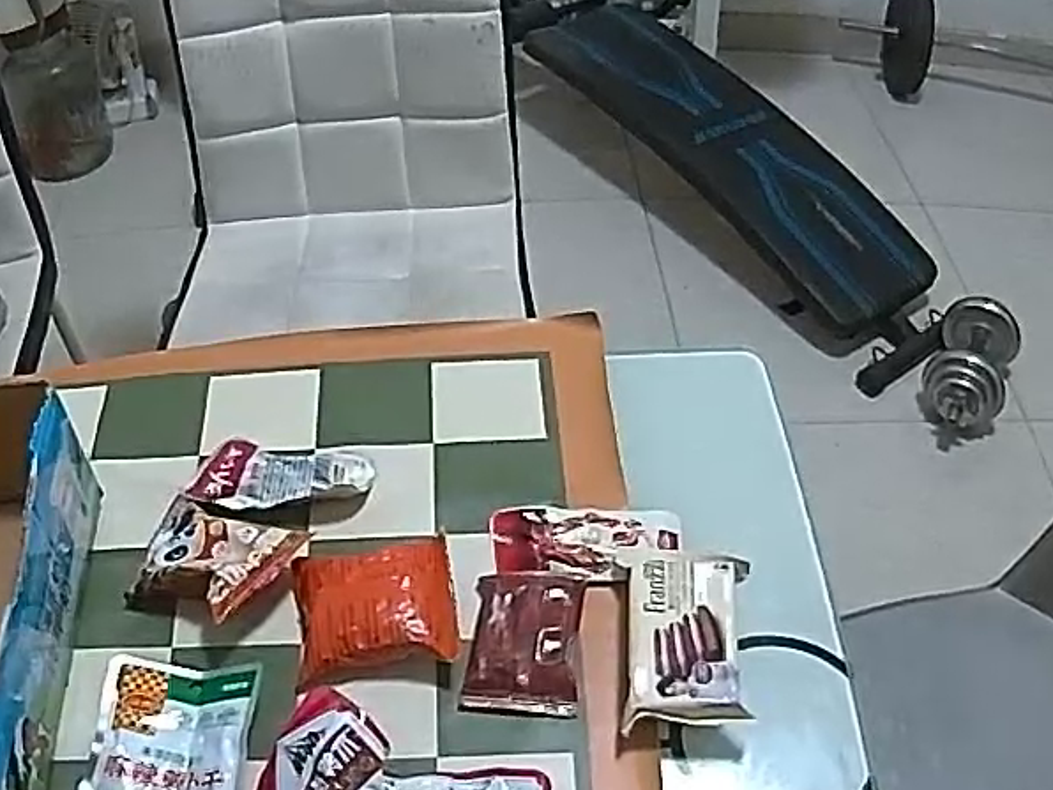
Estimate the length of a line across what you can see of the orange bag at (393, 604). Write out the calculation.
Physical size: about 9.1 cm
Edges: (300, 619), (453, 596)
Apparent size = sqrt((453 - 300)^2 + (619 - 596)^2) = 155 px
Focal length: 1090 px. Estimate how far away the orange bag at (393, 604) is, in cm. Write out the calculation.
Distance from the camera = focal length * physical size / apparent size = 1090 * 9.1 / 155 = 64.0 cm
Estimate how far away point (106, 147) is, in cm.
222.7
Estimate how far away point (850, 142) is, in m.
2.049
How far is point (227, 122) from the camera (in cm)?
123.6
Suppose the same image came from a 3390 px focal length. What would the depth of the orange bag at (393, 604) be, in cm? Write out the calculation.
Distance from the camera = focal length * physical size / apparent size = 3390 * 9.1 / 155 = 199.0 cm
